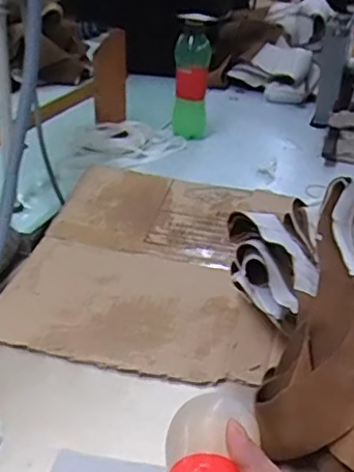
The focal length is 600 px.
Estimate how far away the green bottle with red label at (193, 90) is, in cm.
104.8
